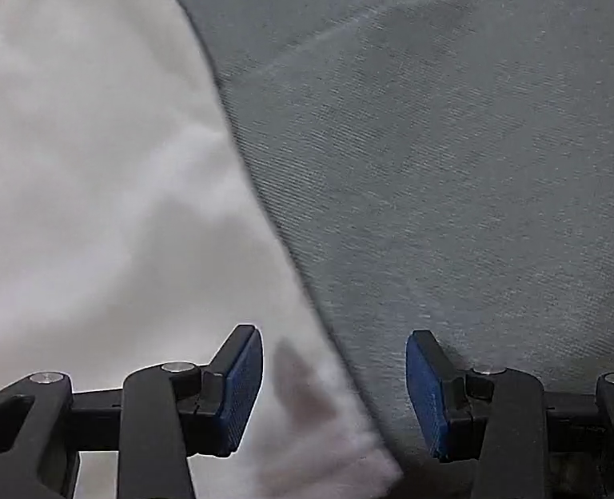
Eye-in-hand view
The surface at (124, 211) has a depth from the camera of 0.223 meters.
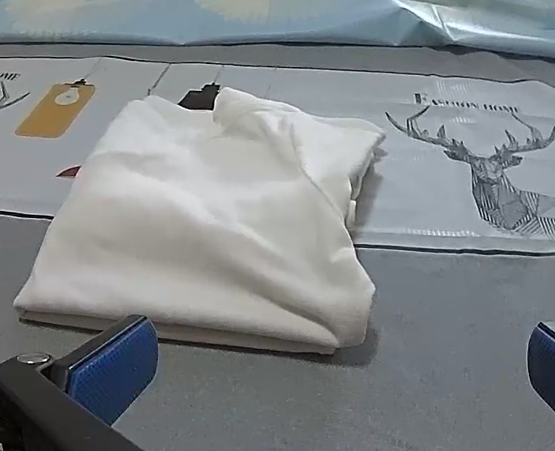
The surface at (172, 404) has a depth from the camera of 0.348 meters.
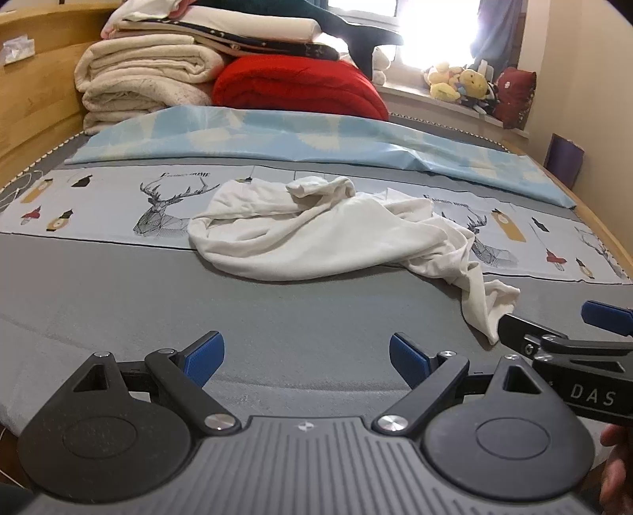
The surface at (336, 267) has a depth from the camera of 0.406 meters.
